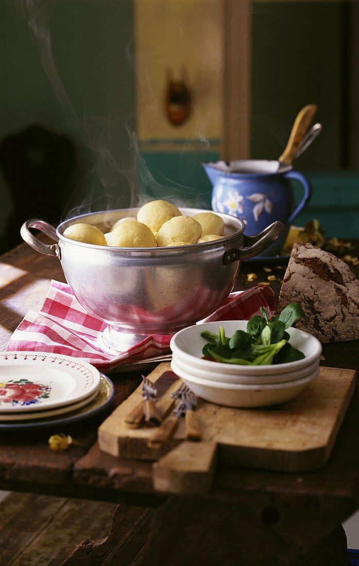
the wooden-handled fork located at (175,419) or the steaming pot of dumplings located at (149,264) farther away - The steaming pot of dumplings
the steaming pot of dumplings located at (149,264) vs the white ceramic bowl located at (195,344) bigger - The steaming pot of dumplings
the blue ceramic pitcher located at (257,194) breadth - 19.1 cm
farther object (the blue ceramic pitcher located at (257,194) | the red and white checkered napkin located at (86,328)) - The blue ceramic pitcher
